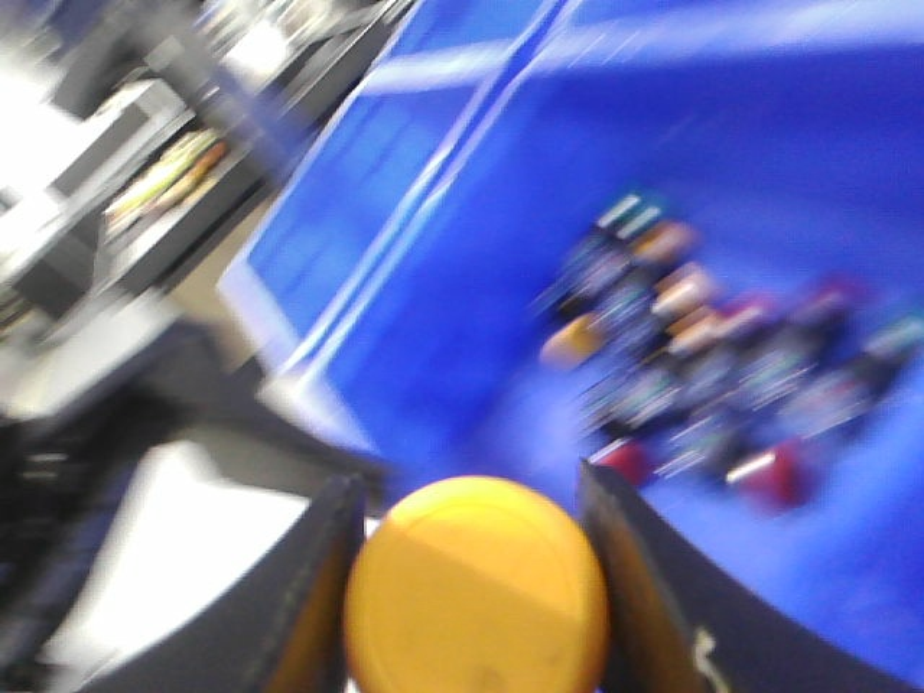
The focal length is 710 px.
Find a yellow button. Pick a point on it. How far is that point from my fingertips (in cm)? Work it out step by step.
Where the fingertips would meet: pixel (475, 525), depth: about 11.7 cm
Yellow button: pixel (477, 592), depth: about 9.6 cm
Forward = object depth - fingertip depth = 9.6 - 11.7 = -2.1 cm
Right of the fingertips: about 0.0 cm
Down from the fingertips: about 0.3 cm
Straight-line distance = sqrt(forward^2 + right^2 + down^2) = sqrt((-2.1)^2 + 0.0^2 + 0.3^2) = 2.1 cm
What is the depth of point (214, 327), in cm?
24.1
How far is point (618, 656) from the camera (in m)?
0.095
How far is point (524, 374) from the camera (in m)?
0.632
